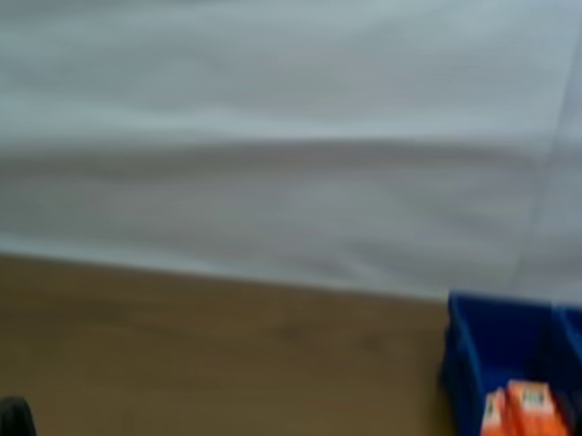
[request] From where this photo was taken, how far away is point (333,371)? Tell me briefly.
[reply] The estimated depth of point (333,371) from the camera is 53.0 centimeters.
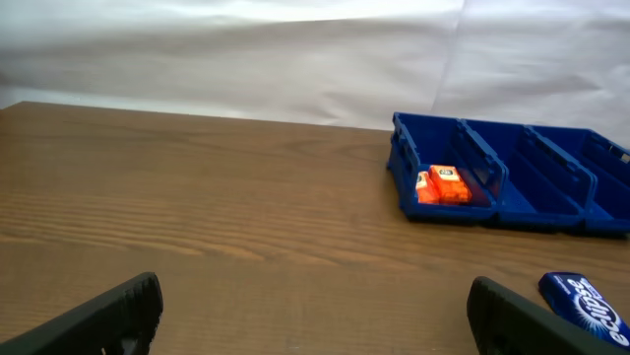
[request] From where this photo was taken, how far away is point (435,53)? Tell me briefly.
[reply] The estimated depth of point (435,53) from the camera is 53.8 centimeters.
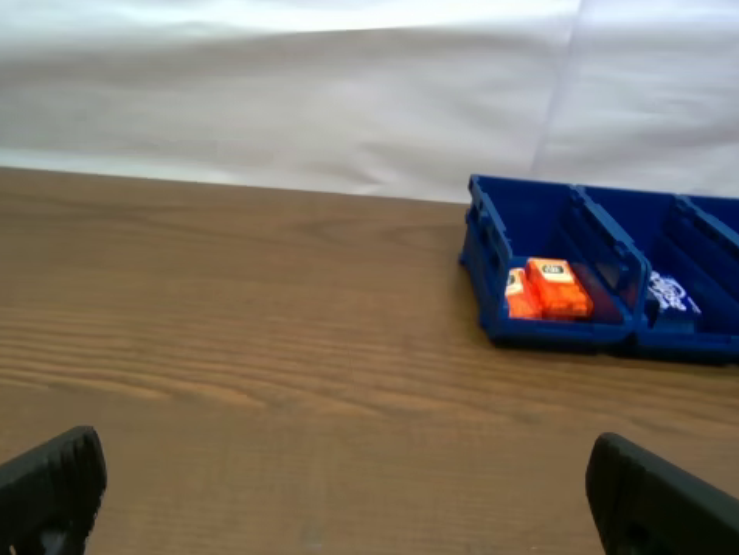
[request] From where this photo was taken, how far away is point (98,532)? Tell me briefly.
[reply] The estimated depth of point (98,532) from the camera is 24.0 centimeters.
